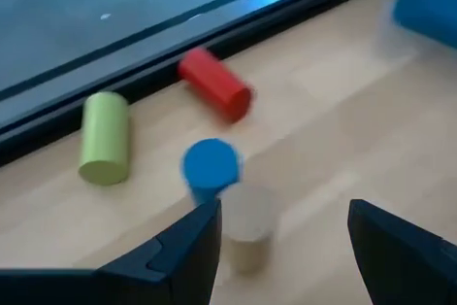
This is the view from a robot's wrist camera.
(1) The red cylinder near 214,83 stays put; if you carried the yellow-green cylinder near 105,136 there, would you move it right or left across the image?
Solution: right
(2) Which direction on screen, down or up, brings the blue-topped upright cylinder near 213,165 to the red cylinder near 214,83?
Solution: up
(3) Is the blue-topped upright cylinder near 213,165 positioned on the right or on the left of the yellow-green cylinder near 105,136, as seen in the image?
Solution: right
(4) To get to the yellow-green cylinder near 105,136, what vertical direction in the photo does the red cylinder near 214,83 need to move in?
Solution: down
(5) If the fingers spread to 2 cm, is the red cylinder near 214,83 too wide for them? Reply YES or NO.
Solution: YES
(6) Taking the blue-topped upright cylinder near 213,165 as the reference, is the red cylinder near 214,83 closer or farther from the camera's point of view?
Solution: farther
